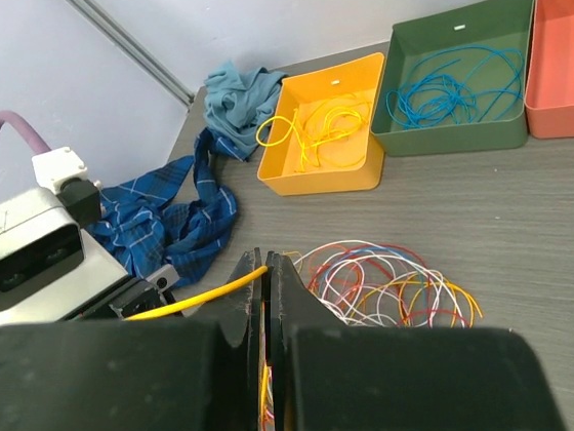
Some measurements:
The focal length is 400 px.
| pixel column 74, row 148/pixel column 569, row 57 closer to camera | Pixel column 569, row 57 |
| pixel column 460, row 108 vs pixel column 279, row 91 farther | Pixel column 279, row 91 |
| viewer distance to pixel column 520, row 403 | 1.2 inches |
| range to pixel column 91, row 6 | 31.4 inches |
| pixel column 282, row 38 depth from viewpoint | 29.6 inches |
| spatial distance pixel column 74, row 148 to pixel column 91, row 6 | 11.4 inches |
